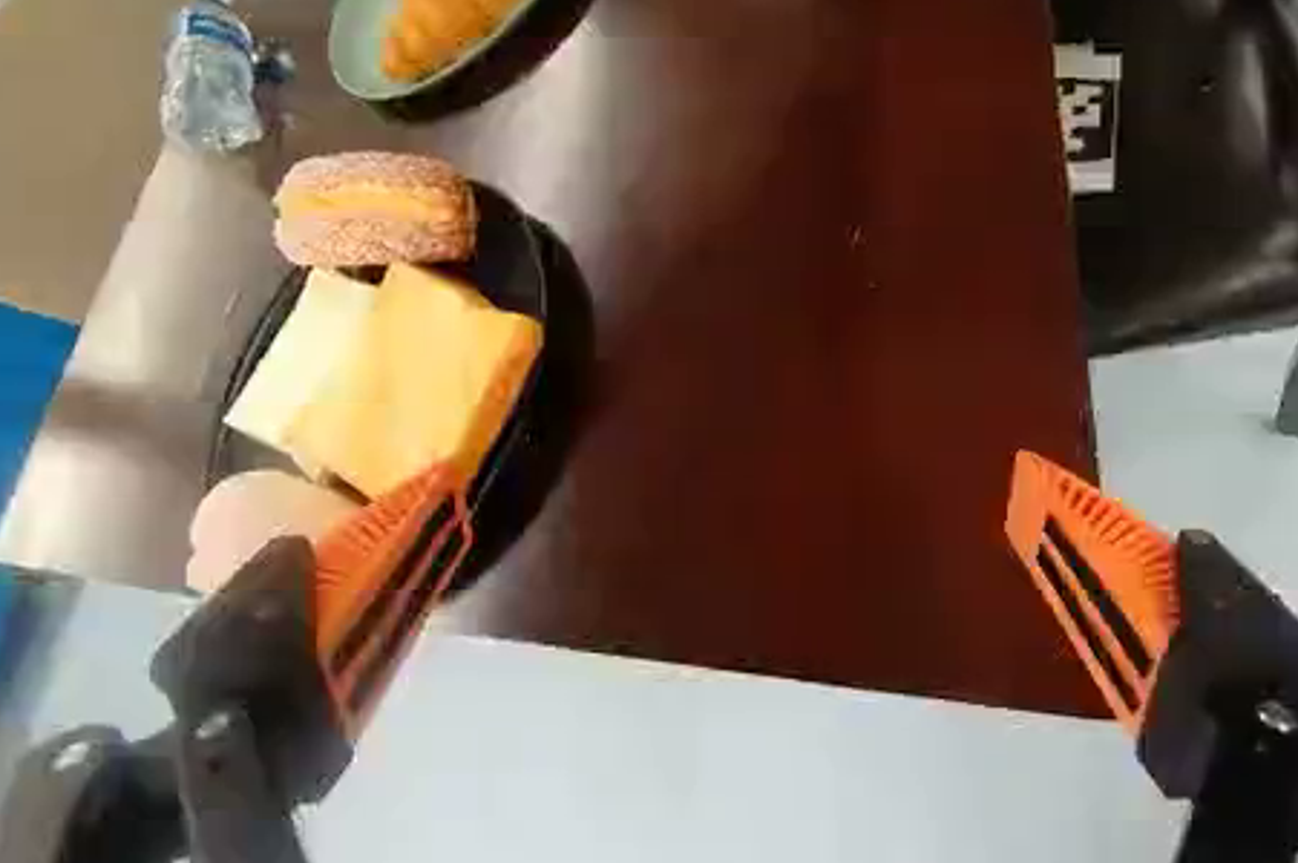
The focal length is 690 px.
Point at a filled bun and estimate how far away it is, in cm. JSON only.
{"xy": [378, 214], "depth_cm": 35.9}
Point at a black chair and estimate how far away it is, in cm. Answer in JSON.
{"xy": [1198, 153], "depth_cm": 54.6}
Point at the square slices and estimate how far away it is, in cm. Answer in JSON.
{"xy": [427, 378], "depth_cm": 32.7}
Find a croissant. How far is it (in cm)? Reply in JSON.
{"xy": [470, 1], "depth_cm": 46.1}
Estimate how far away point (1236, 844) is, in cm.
8.7
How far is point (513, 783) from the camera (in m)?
0.996
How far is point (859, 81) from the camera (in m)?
0.326
